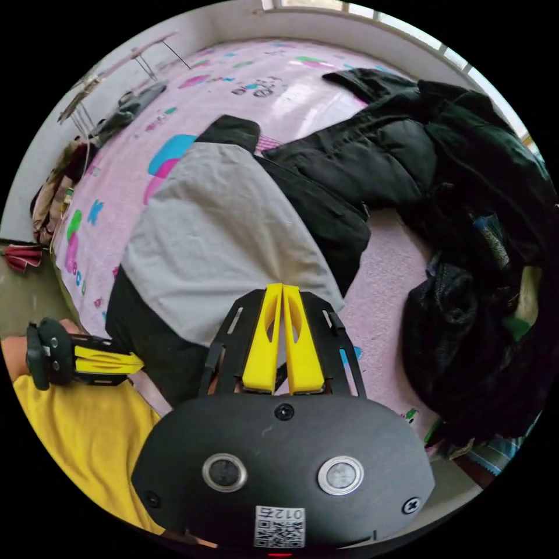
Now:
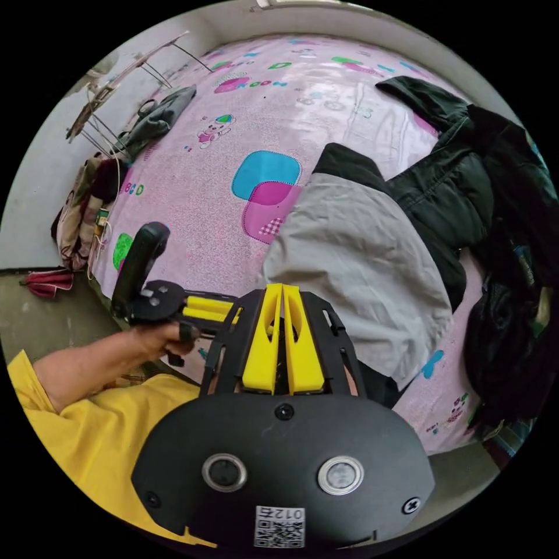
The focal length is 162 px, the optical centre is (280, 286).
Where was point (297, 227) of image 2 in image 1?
[159, 187]
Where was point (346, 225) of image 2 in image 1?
[192, 177]
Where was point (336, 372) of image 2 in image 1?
on the gripper
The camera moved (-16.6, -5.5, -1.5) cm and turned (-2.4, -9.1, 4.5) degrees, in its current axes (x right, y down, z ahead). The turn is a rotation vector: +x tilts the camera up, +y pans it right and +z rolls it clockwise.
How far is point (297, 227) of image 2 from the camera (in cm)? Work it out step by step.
In image 1: (159, 187)
Lens distortion: too large to triangulate
Depth by eye ≈ 19.3 cm
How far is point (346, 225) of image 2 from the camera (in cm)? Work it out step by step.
In image 1: (192, 177)
Lens distortion: too large to triangulate
Depth by eye ≈ 17.5 cm
